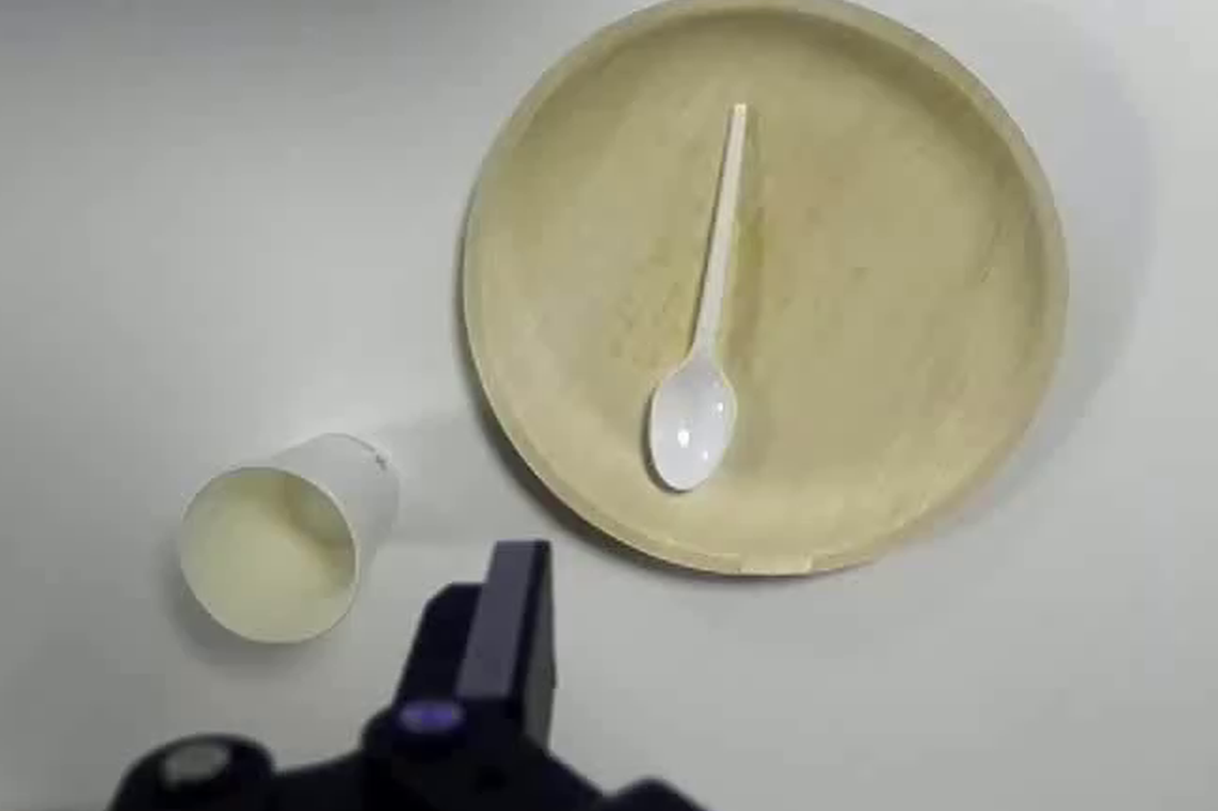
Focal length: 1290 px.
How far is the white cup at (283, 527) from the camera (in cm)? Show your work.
Actual size ≈ 9.8 cm
Opposite edges: (231, 631), (331, 435)
Size in pixels = √((331 − 231)² + (631 − 435)²) = 220 px
Depth = focal length × actual size ÷ size in pixels = 1290 × 9.8 ÷ 220 = 57.5 cm
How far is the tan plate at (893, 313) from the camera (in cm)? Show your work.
Actual size ≈ 24.4 cm
Opposite edges: (514, 444), (1005, 116)
Size in pixels = √((1005 − 514)² + (444 − 116)²) = 590 px
Depth = focal length × actual size ÷ size in pixels = 1290 × 24.4 ÷ 590 = 53.3 cm
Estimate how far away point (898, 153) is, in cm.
53.4
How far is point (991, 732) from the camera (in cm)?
60.3
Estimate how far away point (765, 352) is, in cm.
56.3
